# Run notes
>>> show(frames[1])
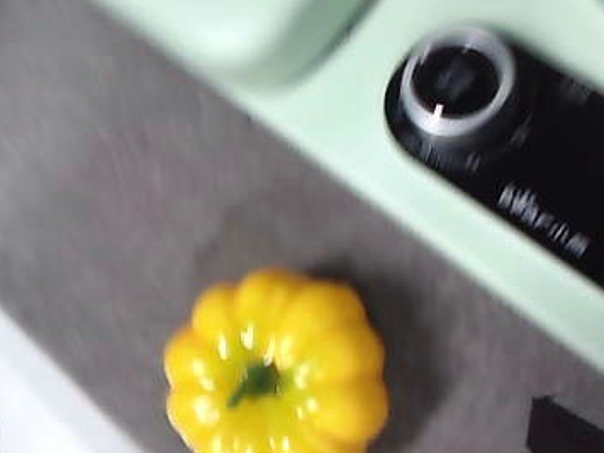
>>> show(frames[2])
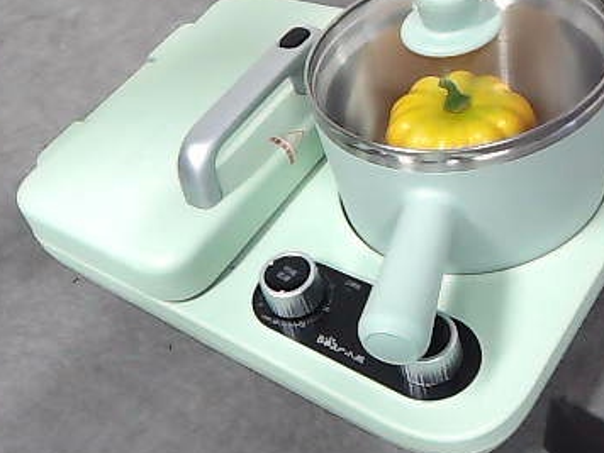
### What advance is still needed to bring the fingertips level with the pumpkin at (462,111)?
around 31.0 cm

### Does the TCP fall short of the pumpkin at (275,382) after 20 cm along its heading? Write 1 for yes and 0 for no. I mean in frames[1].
0

